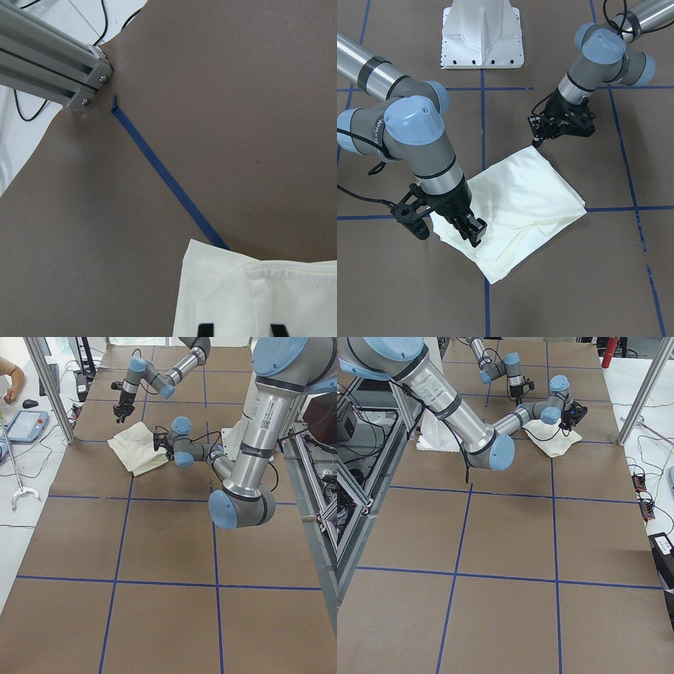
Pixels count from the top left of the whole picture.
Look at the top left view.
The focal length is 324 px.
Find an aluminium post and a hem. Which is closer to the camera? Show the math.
Aluminium post: pixel (45, 59), depth ≈ 29.3 cm
Hem: pixel (326, 270), depth ≈ 23.2 cm
Compare the depths: 23.2 < 29.3
Closer: hem
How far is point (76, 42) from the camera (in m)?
0.321
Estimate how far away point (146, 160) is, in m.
0.327
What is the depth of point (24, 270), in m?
0.388
